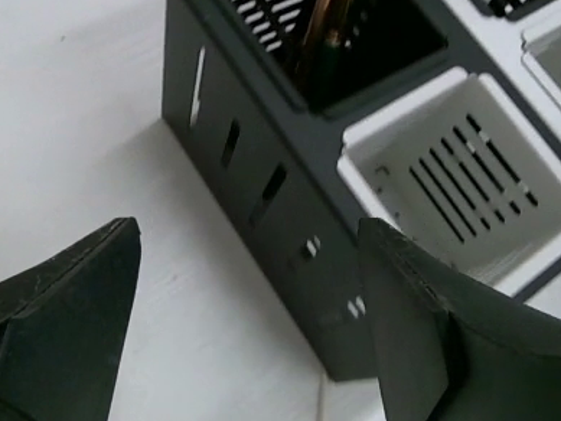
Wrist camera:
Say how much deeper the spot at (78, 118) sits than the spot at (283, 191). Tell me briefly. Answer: Estimated 3.7 inches.
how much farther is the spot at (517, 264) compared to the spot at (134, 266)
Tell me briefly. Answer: About 3.2 inches further away.
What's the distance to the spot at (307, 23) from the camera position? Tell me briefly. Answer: Estimated at 11.4 inches.
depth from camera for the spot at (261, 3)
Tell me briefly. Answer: Somewhere near 10.1 inches.
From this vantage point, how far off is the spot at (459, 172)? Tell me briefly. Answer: Somewhere near 11.2 inches.
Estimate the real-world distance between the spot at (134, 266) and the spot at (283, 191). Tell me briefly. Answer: Estimated: 4.2 inches.
